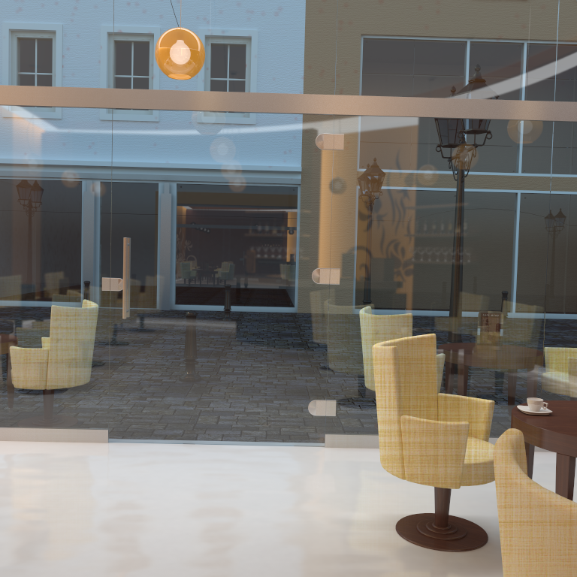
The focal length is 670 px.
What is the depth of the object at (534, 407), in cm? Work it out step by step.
Opposite edges: (517, 408), (551, 410)
Actual size ≈ 17.2 cm
Apparent size = √((551 − 517)² + (410 − 408)²) = 34 px
Distance from the camera = focal length × actual size / apparent size = 670 × 17.2 / 34 = 338.9 cm
